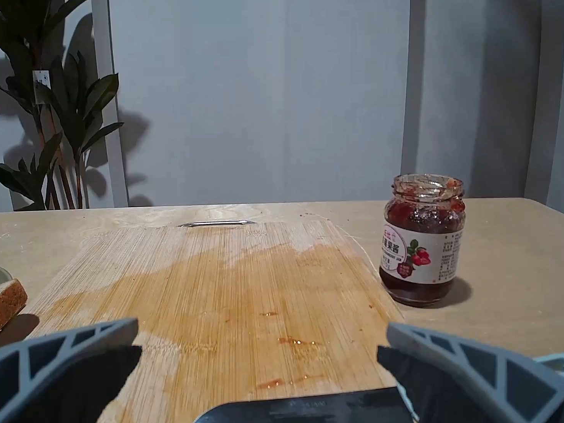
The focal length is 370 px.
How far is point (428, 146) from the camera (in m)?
1.817
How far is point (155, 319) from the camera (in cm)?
23.4
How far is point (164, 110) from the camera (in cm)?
173.2
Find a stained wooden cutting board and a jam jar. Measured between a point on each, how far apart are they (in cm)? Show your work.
Stained wooden cutting board: pixel (264, 309), depth ≈ 24.3 cm
Jam jar: pixel (425, 211), depth ≈ 25.3 cm
Difference across the image ≈ 12.8 cm
Depth difference = 25.3 - 24.3 = 1.0 cm
Distance = √(difference across the image² + depth difference²) = √(12.8² + 1.0²) = 12.8 cm
